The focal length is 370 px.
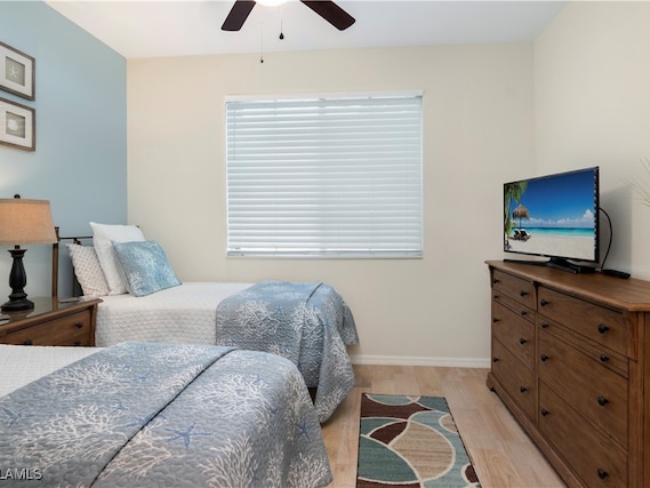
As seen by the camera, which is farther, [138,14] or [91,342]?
[138,14]

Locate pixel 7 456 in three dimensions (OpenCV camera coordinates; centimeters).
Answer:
(-67, 45, 79)

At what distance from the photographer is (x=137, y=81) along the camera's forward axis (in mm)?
3500

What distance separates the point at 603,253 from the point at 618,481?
1.35 m

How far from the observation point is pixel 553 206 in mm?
2223

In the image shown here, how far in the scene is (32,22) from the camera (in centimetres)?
250

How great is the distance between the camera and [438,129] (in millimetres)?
3210

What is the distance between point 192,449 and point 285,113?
304cm

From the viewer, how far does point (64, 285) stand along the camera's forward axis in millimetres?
2787

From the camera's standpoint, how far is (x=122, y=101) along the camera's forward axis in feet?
11.3

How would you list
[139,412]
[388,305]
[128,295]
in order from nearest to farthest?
[139,412], [128,295], [388,305]

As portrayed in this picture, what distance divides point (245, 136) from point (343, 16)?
1.57 metres

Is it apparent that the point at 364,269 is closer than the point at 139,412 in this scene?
No

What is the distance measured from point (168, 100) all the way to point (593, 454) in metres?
3.90

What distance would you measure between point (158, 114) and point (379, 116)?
206 cm

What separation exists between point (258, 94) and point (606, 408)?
3256 mm

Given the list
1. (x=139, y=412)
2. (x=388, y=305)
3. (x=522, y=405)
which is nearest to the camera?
(x=139, y=412)

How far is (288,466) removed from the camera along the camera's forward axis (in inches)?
49.0

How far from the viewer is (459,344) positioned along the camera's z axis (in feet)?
10.6

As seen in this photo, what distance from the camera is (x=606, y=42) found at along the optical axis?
7.18ft

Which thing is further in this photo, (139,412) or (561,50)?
(561,50)

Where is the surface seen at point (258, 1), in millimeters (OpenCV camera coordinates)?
(-355, -1301, 1996)

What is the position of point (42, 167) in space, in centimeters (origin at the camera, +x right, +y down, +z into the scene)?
(-194, -53, 257)
